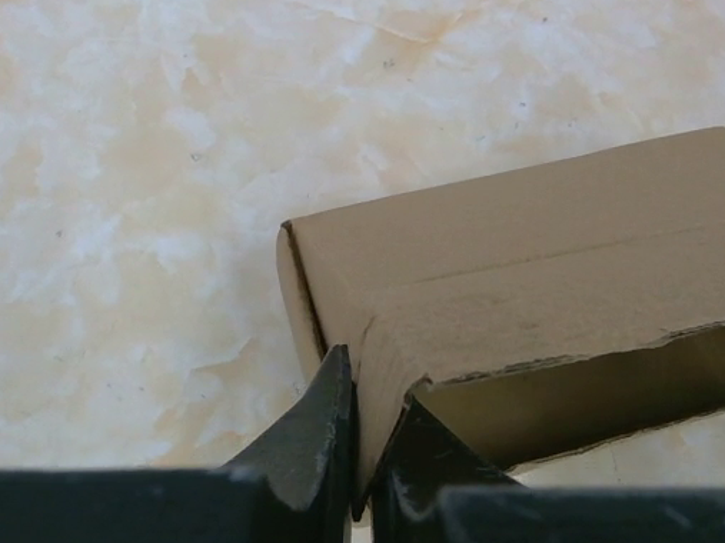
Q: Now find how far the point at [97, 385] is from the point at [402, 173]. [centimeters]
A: around 15.1 centimeters
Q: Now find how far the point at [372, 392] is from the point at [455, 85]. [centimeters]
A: around 21.7 centimeters
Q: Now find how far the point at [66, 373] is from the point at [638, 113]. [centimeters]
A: around 27.8 centimeters
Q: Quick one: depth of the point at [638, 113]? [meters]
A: around 0.299 meters
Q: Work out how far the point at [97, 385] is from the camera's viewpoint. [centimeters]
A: around 22.8 centimeters
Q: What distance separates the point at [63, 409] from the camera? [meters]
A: around 0.224 meters
